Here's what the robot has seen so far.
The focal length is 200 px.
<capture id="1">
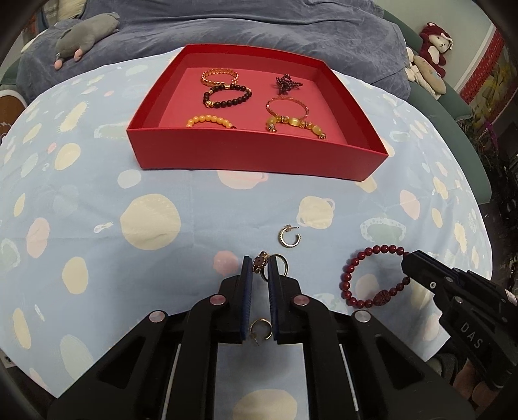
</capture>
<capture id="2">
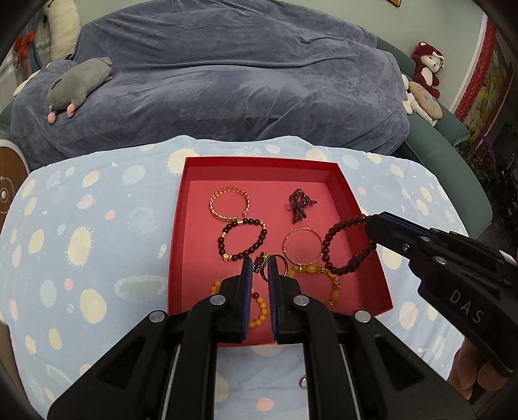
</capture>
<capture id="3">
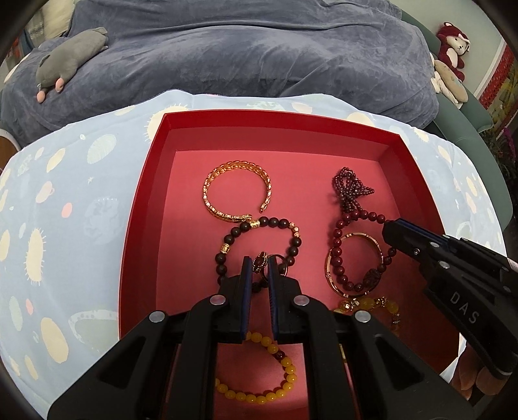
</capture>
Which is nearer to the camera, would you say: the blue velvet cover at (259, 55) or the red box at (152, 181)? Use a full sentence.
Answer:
In the depth comparison of the blue velvet cover at (259, 55) and the red box at (152, 181), the closer one is the red box.
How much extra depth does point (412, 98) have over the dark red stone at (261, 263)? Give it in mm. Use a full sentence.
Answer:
Measured from the camera, point (412, 98) sits behind the dark red stone at (261, 263) by 478 mm.
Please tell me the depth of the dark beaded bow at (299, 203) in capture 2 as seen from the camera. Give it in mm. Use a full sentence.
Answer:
The z-distance from the camera to the dark beaded bow at (299, 203) in capture 2 is 298 mm.
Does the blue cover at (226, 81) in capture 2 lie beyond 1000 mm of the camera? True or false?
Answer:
false
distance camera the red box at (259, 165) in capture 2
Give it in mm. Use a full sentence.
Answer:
The depth of the red box at (259, 165) in capture 2 is 297 mm.
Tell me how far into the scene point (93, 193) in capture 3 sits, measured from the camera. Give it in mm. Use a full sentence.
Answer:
Point (93, 193) in capture 3 sits 151 mm from the camera.
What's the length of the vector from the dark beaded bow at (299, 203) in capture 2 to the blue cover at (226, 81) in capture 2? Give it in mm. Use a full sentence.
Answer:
The estimated distance from the blue cover at (226, 81) in capture 2 to the dark beaded bow at (299, 203) in capture 2 is 678 mm.
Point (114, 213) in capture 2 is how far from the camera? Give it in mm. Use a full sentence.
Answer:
Seen from the camera, point (114, 213) in capture 2 lies at a depth of 246 mm.
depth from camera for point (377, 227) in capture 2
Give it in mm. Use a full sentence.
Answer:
The range from the camera to point (377, 227) in capture 2 is 117 mm.
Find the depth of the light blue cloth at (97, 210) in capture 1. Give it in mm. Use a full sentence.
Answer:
From the lens, the light blue cloth at (97, 210) in capture 1 is about 137 mm away.
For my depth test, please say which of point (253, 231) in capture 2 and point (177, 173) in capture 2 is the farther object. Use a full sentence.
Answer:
Of point (253, 231) in capture 2 and point (177, 173) in capture 2, the camera is farther from point (177, 173) in capture 2.
